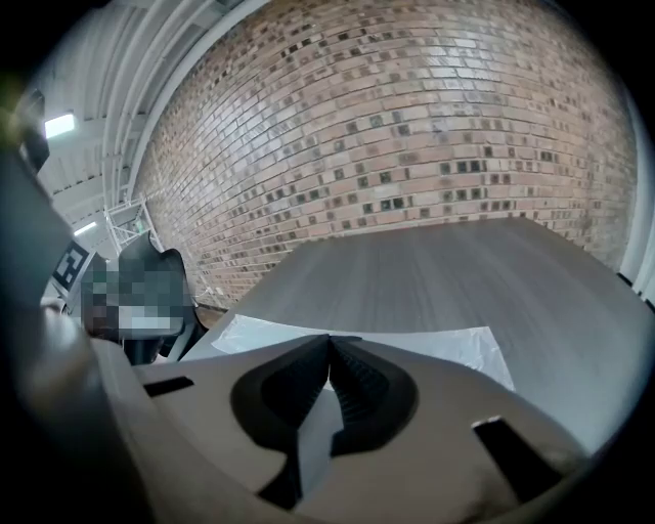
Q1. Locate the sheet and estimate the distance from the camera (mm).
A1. (449,349), 172 mm

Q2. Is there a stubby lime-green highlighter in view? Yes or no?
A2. No

